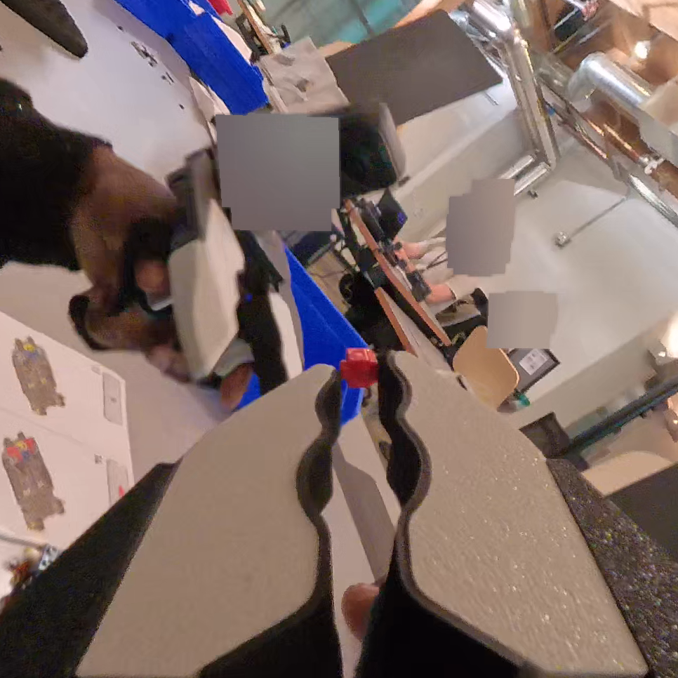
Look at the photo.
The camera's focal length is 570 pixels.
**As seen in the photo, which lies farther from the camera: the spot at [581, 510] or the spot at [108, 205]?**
the spot at [108, 205]

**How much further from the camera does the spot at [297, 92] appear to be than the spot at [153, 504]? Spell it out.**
one hundred twenty-six centimetres

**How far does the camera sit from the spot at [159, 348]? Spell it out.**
twenty-nine centimetres

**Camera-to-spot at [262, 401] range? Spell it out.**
eleven centimetres

